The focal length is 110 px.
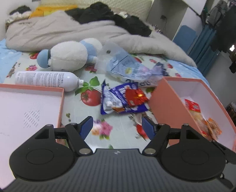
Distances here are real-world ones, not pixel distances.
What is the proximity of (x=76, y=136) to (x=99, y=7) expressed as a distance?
1.070 m

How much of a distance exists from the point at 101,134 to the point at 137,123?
0.114 metres

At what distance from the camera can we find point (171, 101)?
27.8 centimetres

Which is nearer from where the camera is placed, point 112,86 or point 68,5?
point 112,86

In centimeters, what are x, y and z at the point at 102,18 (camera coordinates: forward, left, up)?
(64.8, 10.5, 51.7)

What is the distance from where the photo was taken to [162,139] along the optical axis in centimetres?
7.2

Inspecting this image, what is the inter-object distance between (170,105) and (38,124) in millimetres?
354

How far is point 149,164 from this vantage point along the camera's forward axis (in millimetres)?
47

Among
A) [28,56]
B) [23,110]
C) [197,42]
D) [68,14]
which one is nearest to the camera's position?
[23,110]

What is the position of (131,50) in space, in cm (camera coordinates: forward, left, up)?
(59.2, -7.6, 23.8)

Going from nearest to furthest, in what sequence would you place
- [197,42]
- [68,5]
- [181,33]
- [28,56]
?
[28,56] < [68,5] < [181,33] < [197,42]

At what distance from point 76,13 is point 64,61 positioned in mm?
740

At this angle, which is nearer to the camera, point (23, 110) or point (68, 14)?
point (23, 110)

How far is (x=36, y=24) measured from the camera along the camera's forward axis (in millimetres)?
503

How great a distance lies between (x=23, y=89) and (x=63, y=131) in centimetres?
29.4

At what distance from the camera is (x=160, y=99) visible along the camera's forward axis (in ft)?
1.050

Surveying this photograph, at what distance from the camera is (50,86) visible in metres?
0.270

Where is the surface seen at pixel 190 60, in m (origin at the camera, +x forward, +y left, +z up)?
(0.808, -0.650, 0.287)

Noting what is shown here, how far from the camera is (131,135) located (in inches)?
11.01

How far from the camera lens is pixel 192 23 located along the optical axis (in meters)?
1.394

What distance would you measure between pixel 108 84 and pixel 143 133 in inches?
8.06

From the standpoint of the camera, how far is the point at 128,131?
285mm

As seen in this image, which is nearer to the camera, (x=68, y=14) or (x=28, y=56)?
(x=28, y=56)
